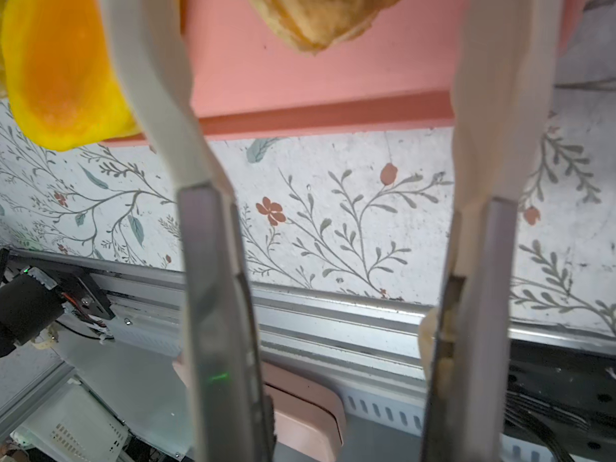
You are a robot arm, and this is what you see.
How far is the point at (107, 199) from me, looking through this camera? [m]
It's 0.294 metres away.
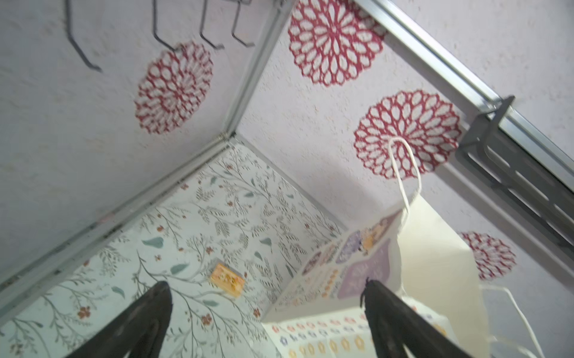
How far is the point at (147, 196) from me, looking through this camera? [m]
It's 0.414 metres away.
